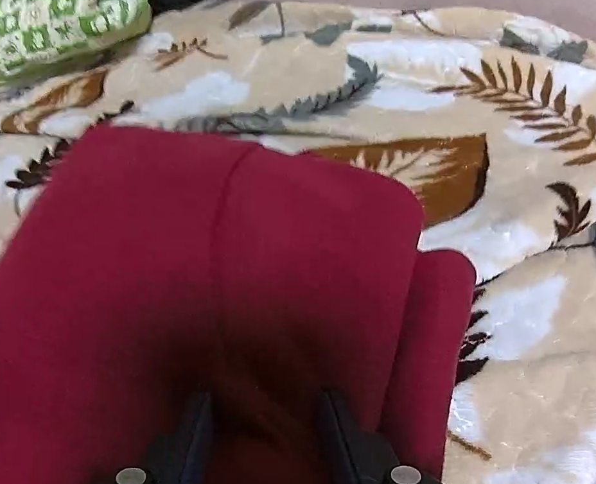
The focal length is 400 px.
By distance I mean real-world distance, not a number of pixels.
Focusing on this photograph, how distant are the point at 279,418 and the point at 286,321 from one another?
32 millimetres

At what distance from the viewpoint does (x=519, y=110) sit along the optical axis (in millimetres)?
297

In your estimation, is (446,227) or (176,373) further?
(446,227)

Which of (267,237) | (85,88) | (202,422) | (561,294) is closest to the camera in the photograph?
(202,422)

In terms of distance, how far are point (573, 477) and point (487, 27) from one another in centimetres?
44.1

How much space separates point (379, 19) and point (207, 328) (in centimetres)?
42.2

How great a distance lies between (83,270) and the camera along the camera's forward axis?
13.8cm

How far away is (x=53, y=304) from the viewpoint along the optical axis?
128 millimetres

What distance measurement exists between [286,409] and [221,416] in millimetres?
19

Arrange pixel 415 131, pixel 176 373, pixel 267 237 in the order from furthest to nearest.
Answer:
pixel 415 131
pixel 267 237
pixel 176 373

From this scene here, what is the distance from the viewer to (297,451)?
101mm

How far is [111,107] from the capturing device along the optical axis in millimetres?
366

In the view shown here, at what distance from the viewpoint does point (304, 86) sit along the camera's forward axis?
1.101 ft

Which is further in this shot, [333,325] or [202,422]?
[333,325]

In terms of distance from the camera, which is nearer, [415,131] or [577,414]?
[577,414]

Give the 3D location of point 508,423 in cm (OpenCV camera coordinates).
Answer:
(9.2, 7.3, 13.9)

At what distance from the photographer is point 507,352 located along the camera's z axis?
160mm

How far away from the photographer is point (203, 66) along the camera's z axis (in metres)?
0.365

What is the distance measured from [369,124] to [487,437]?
0.227m

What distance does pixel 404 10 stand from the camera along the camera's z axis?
411mm

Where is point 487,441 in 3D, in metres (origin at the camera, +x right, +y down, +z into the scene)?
(0.081, 0.078, 0.136)

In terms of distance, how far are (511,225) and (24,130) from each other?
0.464 m

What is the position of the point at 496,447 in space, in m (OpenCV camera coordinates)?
(0.085, 0.081, 0.133)
